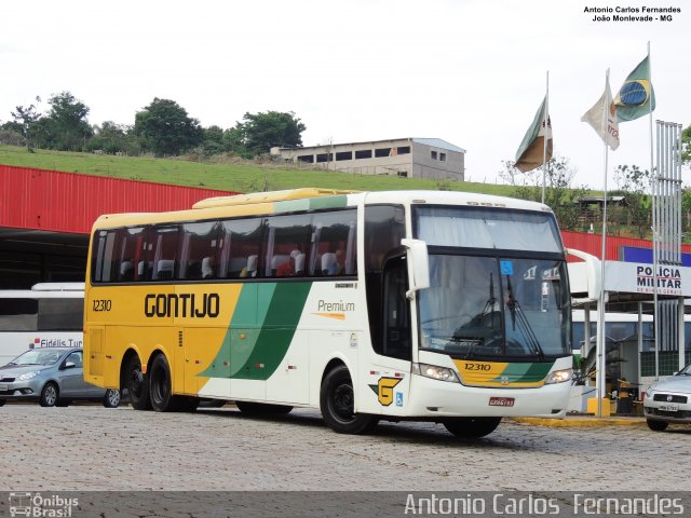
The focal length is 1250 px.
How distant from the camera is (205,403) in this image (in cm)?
3000

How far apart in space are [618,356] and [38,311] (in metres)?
18.7

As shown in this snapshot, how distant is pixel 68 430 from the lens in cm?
1662

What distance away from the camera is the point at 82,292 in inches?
1555

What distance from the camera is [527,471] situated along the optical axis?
14281mm

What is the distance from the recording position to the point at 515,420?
23.9 metres

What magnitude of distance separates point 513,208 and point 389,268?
2.04 m

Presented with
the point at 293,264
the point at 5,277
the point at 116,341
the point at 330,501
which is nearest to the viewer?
the point at 330,501

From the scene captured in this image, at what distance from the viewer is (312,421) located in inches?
847

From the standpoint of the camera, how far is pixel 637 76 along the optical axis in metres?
29.4

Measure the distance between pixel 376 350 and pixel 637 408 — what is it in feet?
39.0

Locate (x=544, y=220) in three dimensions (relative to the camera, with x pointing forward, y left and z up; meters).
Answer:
(18.16, -2.89, 0.56)

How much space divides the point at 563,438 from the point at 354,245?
473 cm

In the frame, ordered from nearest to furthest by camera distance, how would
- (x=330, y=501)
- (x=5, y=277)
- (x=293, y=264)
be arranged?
(x=330, y=501) < (x=293, y=264) < (x=5, y=277)

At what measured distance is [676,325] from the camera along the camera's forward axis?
97.6 ft

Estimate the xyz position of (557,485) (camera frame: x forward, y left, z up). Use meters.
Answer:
(12.98, -2.20, -2.34)

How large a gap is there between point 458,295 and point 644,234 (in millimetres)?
64988

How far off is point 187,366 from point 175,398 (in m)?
1.03

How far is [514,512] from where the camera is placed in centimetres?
1099

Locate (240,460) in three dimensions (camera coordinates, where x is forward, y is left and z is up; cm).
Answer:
(1411, 119, -227)

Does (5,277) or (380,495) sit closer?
(380,495)

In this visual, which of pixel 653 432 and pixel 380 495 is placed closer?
pixel 380 495

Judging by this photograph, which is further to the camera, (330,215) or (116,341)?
(116,341)
